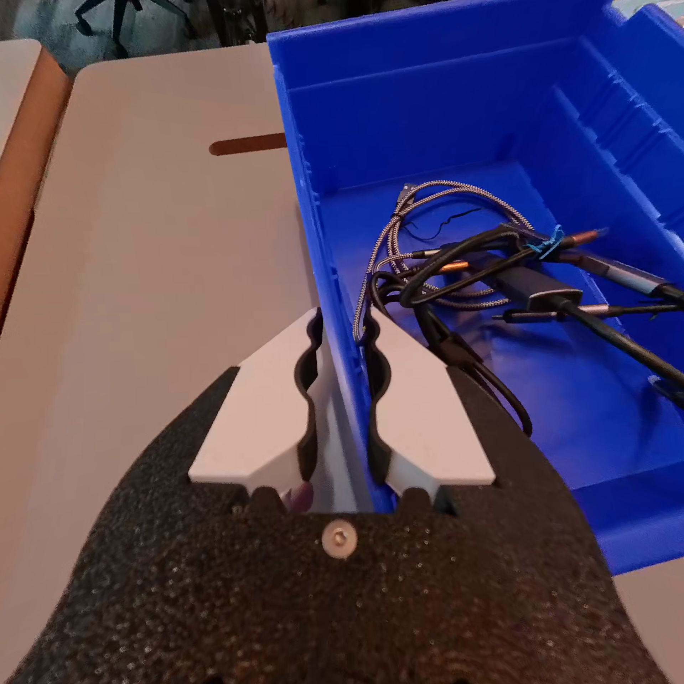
[INFO] estimated 3D distance, point (x=227, y=255) to point (x=291, y=447): 8.2 inches
[INFO] depth at point (x=298, y=271): 9.0 inches
[INFO] depth reading for point (x=183, y=192): 10.2 inches
[INFO] camera-to-point (x=291, y=447) distance: 2.7 inches
[INFO] range to point (x=227, y=255): 9.2 inches
